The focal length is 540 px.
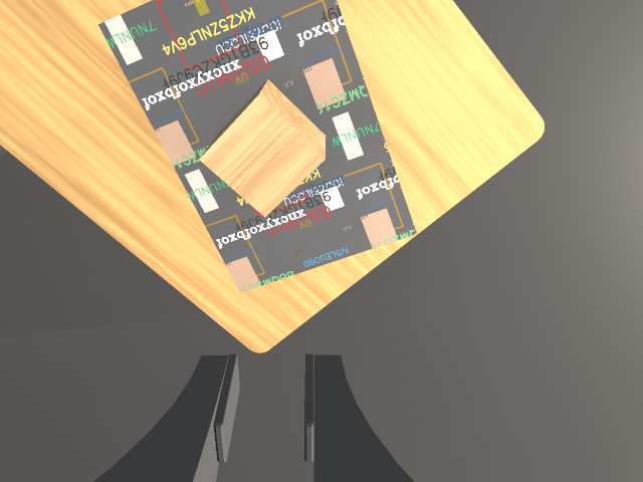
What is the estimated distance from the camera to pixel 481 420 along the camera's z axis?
0.435 metres

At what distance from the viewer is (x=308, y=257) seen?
14.16 inches

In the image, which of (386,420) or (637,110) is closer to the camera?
(637,110)

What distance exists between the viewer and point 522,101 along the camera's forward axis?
1.057 feet

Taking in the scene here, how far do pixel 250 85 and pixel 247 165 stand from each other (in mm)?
57

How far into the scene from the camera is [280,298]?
1.266 feet

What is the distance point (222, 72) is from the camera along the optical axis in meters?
0.308

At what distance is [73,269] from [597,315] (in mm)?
376

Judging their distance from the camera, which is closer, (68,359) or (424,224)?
(424,224)

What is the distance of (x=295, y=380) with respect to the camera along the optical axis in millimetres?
419

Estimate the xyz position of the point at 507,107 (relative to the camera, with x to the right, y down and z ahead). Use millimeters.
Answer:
(112, -80, 324)

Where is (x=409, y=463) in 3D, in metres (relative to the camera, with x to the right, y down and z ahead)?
(0.075, 0.190, 0.458)

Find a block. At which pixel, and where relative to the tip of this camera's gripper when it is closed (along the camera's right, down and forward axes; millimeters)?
(266,150), offset (-16, -79, 147)

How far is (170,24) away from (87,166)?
4.26 inches

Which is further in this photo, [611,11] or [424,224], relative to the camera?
[424,224]

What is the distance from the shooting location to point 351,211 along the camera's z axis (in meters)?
0.345

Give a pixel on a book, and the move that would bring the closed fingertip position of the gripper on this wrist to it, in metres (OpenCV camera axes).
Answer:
(217, 76), offset (-0.048, -0.126, 0.176)

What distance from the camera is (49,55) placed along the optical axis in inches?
12.37

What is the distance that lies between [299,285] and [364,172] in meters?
0.098
